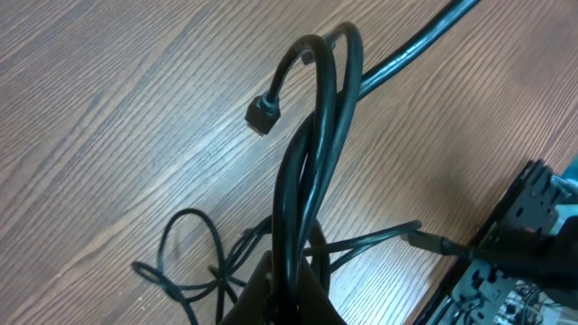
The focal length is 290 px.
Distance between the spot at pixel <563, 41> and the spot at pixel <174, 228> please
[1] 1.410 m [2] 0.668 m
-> 2
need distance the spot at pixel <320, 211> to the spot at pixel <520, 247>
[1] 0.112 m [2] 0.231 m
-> 2
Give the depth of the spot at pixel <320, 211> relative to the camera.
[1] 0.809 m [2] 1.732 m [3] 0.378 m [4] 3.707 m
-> 3
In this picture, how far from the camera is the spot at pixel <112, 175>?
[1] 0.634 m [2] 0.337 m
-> 2
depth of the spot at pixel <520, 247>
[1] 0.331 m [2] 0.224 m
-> 1
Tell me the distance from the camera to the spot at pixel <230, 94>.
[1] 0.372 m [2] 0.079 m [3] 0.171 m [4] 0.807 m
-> 1
